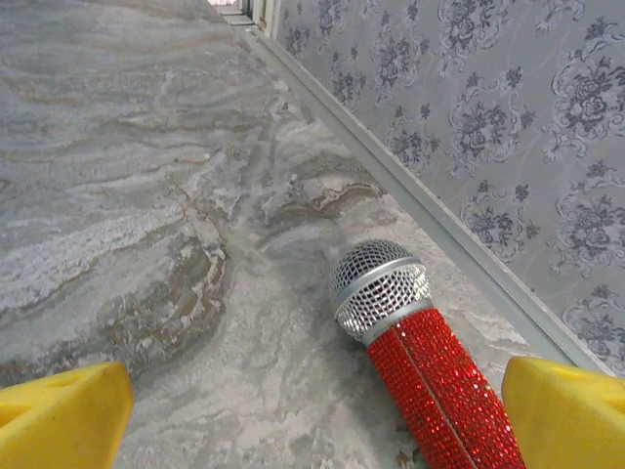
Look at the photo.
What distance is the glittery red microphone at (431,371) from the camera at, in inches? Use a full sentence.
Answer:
The glittery red microphone at (431,371) appears at a camera distance of 6.2 inches.
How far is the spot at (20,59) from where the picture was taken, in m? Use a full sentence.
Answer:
From the viewpoint of this photo, the spot at (20,59) is 0.303 meters away.
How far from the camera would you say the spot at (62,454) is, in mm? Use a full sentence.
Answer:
The estimated depth of the spot at (62,454) from the camera is 70 millimeters.
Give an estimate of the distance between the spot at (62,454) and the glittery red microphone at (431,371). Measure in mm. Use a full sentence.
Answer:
Measured in 3D, the distance from the spot at (62,454) to the glittery red microphone at (431,371) is 130 millimeters.
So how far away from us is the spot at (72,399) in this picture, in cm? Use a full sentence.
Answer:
The z-distance from the camera to the spot at (72,399) is 7.3 centimeters.
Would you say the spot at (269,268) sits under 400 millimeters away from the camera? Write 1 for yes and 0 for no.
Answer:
1
